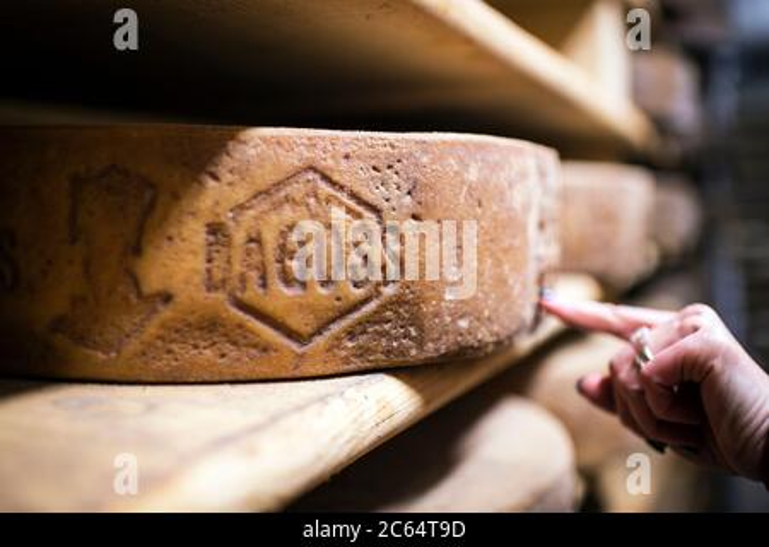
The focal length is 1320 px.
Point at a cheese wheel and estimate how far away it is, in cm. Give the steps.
Location: (607, 223)
Edges: (597, 163), (619, 289)
Apparent span = √((619 − 597)² + (289 − 163)²) = 128 px
Physical span ≈ 11.0 cm
Distance from the camera = focal length × physical span ÷ apparent span = 1320 × 11.0 ÷ 128 = 113.4 cm
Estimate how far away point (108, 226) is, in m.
0.686
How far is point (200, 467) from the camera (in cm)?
58.4
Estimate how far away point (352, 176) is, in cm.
69.5
